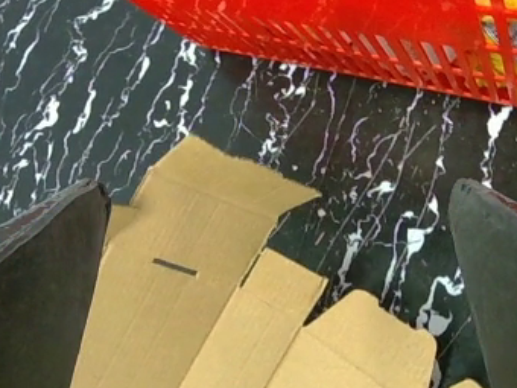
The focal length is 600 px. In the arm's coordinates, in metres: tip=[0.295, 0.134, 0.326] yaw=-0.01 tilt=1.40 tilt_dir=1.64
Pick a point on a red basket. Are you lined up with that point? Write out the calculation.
Red basket: pixel (377, 2)
Going straight down, the gripper lands at: (484, 352)
Offset right in the image ≈ -0.006 m
Offset up in the image ≈ 0.174 m
Image right, in the arm's axes = (cos(yaw), sin(yaw)) = (cos(-0.01), sin(-0.01)) = (1.000, -0.010)
Image up, in the arm's axes = (-sin(yaw), cos(yaw)) = (0.010, 1.000)
Move = offset right * image right + offset up * image up = -0.006 * (1.000, -0.010) + 0.174 * (0.010, 1.000) = (-0.004, 0.174) m
Goal = tip + move = (0.295, 0.134) + (-0.004, 0.174) = (0.291, 0.308) m
Distance to move = sqrt((-0.004)^2 + 0.174^2) = 0.174 m
Lined up (within 0.02 m)? 0.174 >= 0.02, so no
